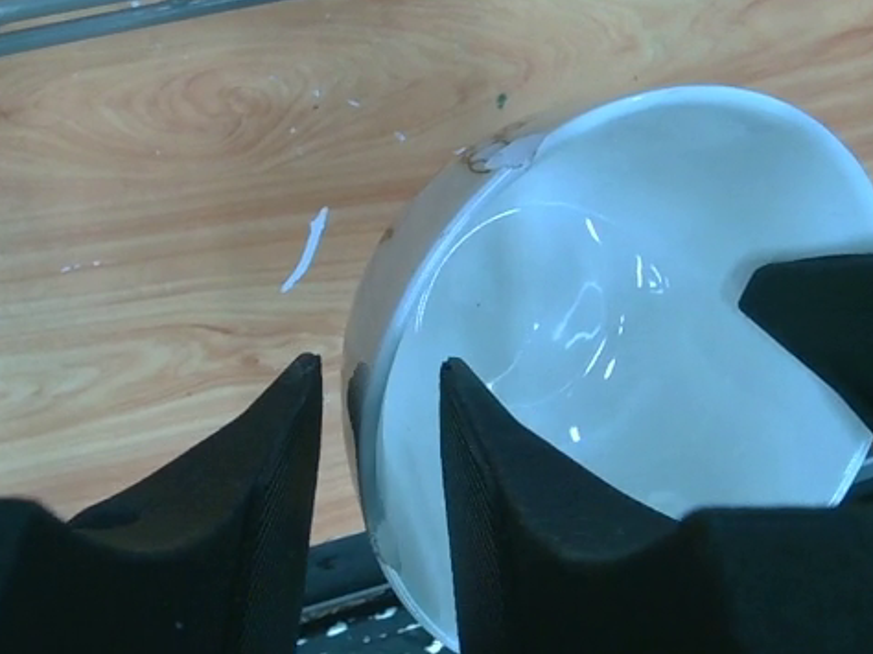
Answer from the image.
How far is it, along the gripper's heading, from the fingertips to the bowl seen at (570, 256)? ~45 millimetres.
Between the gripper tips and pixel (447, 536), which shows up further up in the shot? The gripper tips.
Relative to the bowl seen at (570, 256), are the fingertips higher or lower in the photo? Lower.
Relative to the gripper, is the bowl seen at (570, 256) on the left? No.
